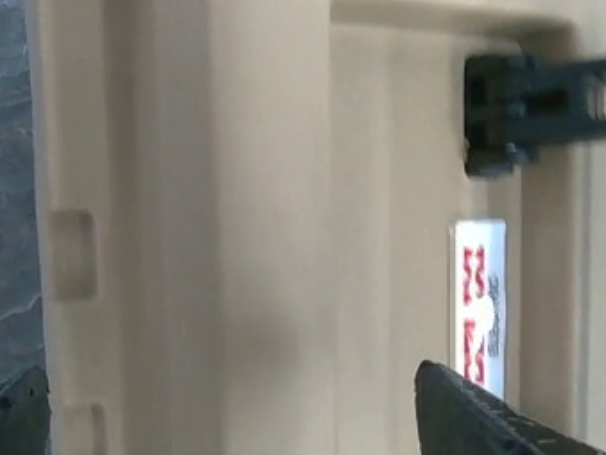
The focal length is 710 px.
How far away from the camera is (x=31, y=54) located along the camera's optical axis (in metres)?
0.168

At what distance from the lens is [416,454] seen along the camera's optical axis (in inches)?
8.02

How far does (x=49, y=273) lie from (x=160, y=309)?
0.102ft

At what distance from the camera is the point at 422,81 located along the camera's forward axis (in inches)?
8.11

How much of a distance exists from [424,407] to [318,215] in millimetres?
51

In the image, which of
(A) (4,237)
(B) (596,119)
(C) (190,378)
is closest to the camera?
(C) (190,378)

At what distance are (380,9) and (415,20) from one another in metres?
0.015

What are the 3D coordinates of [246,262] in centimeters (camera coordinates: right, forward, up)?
(-1.3, 15.8, -0.8)

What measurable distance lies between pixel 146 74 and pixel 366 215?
0.229 ft

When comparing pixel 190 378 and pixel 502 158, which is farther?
pixel 502 158

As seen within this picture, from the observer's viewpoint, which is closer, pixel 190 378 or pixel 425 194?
pixel 190 378

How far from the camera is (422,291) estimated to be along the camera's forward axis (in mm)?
205

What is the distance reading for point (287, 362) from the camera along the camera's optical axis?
16.3 centimetres

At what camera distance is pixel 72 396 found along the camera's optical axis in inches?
6.66

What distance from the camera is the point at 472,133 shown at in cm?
21.2

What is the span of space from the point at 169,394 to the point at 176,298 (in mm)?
23

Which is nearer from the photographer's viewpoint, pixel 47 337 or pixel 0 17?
pixel 47 337

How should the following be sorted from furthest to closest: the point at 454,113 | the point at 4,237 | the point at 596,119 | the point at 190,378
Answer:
1. the point at 4,237
2. the point at 454,113
3. the point at 596,119
4. the point at 190,378

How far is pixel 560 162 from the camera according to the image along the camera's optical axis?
215mm

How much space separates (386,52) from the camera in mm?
200

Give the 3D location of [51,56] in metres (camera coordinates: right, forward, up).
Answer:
(-0.060, 0.166, 0.041)

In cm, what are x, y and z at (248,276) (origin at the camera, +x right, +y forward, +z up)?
(-1.3, 15.8, -1.1)

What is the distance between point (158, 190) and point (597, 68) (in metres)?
0.115
